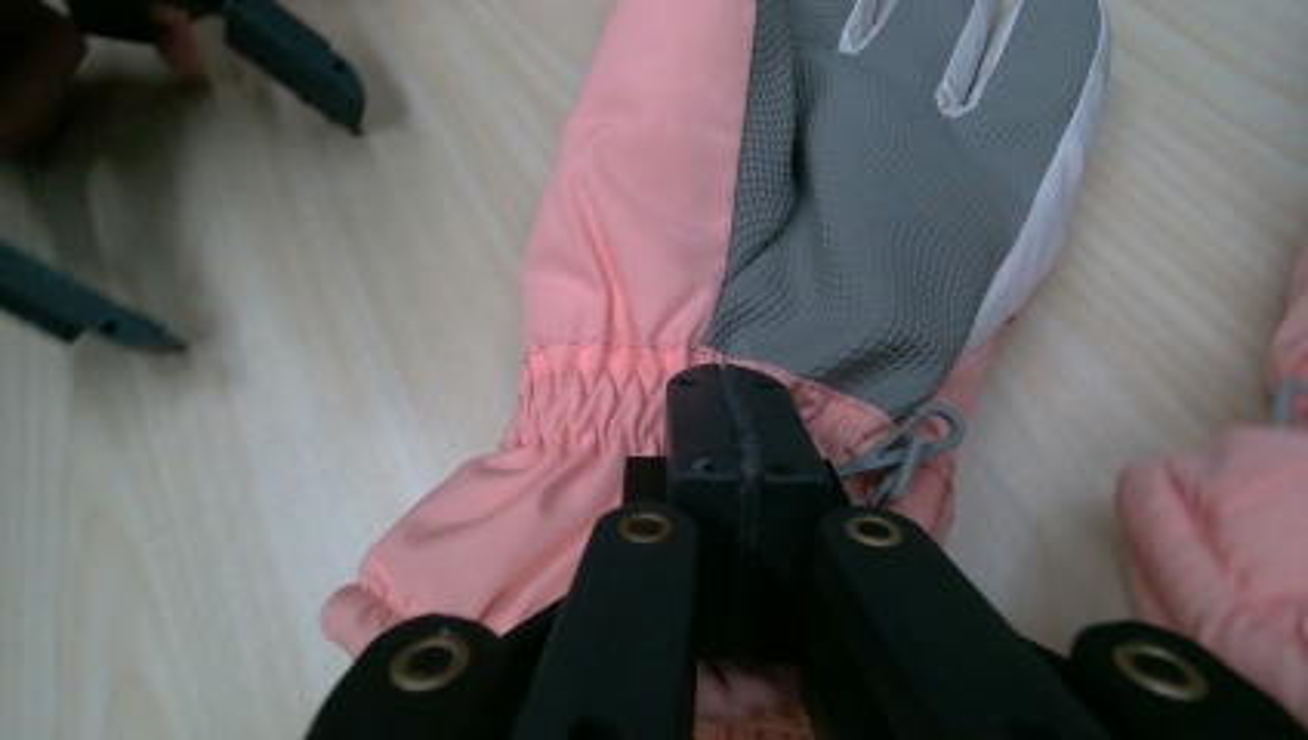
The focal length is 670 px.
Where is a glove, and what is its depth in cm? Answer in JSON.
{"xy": [806, 208], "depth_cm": 14.0}
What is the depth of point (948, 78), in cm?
16.0
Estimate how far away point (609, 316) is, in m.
0.131
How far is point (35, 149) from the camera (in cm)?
22.7
